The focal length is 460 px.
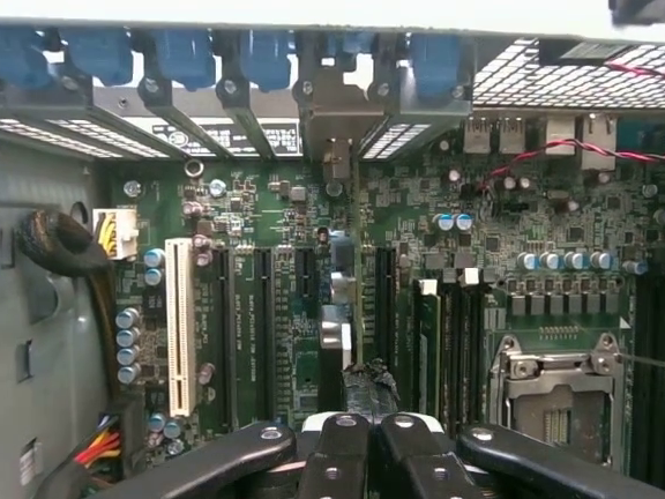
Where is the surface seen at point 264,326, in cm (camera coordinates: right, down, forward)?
(-3.4, 3.9, 23.4)

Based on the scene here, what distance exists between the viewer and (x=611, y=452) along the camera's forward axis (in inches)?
9.67

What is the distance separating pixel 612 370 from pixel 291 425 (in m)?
0.175

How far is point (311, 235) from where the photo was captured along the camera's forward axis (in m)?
0.233

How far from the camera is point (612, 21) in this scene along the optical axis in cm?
8.4

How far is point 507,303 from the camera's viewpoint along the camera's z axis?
0.239 m

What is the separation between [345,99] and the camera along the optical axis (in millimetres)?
122

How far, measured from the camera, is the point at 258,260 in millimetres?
230

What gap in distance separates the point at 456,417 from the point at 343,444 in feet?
0.529

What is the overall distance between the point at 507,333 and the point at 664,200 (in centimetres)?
11.3

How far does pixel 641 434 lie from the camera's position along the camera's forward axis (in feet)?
0.808

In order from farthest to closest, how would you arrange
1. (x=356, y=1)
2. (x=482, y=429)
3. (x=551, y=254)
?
1. (x=551, y=254)
2. (x=482, y=429)
3. (x=356, y=1)

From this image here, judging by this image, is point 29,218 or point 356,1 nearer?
point 356,1

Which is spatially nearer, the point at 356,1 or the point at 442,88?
the point at 356,1

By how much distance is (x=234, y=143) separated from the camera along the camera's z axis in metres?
0.231

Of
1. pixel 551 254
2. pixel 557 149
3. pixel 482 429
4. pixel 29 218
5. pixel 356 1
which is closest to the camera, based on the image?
pixel 356 1

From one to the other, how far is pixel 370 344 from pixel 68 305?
0.140 metres

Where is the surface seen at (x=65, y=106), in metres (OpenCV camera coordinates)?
(-0.070, -0.037, 0.119)

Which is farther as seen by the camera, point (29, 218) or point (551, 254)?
point (551, 254)

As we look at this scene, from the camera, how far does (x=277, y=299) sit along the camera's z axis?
0.767 feet

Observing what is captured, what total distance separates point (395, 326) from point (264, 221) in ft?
0.282

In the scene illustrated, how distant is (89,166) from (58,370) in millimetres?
93

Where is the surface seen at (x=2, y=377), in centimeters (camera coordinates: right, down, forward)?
(-11.5, 4.4, 16.0)
